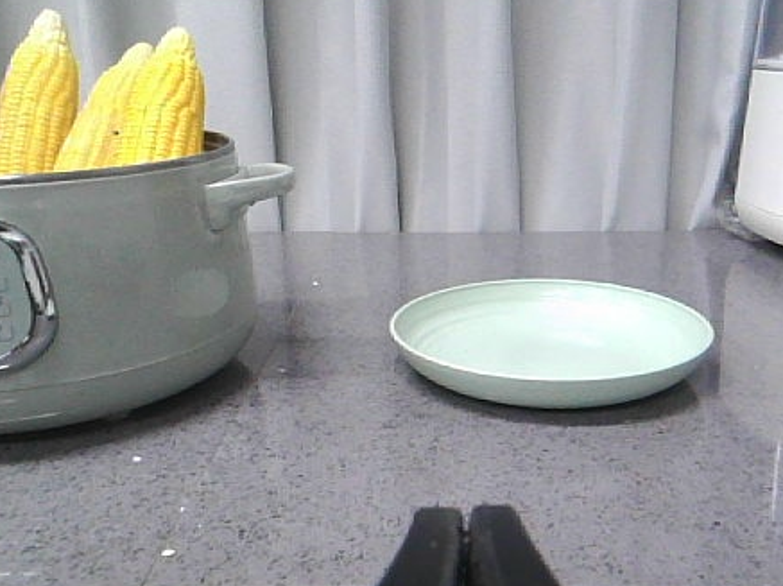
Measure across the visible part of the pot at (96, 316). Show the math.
Real size ≈ 12.1 cm
Endpoints: (74, 172), (111, 413)
Apparent size = sqrt((111 - 74)^2 + (413 - 172)^2) = 244 px
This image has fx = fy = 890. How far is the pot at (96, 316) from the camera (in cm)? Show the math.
Depth = focal length * real size / apparent size = 890 * 12.1 / 244 = 44.1 cm
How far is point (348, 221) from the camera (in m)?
0.948
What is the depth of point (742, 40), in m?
0.878
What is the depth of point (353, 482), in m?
0.421
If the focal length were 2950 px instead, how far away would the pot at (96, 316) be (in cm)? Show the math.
Depth = focal length * real size / apparent size = 2950 * 12.1 / 244 = 146.3 cm
